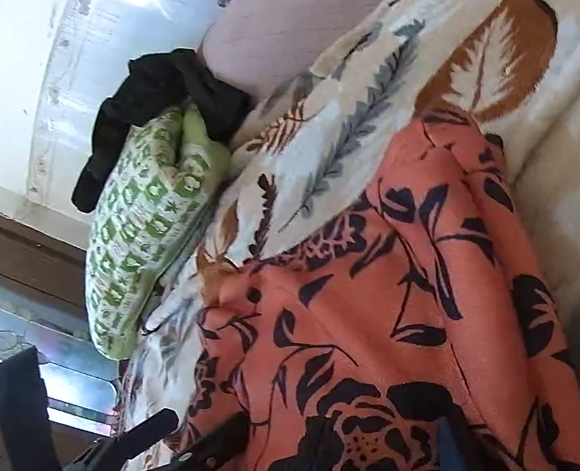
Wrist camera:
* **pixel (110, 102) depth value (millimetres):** 688
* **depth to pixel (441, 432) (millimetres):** 92
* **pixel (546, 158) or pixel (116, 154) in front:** pixel (546, 158)
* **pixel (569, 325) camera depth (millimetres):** 105
